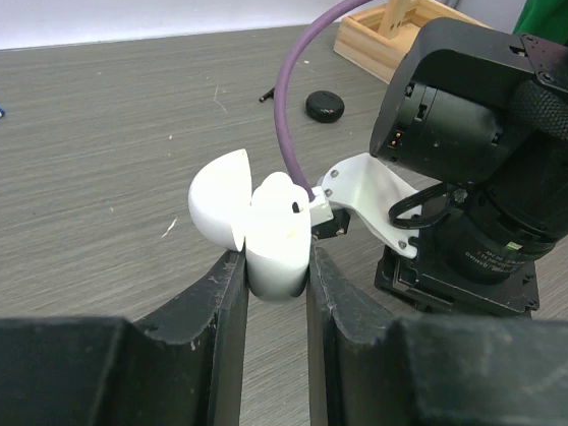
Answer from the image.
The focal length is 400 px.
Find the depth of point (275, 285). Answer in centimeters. 12.1
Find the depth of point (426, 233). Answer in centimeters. 25.7
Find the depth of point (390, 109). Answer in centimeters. 18.8
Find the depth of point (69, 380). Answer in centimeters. 3.1
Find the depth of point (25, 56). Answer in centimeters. 47.5
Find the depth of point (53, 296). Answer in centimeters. 29.5
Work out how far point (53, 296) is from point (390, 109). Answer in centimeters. 27.2
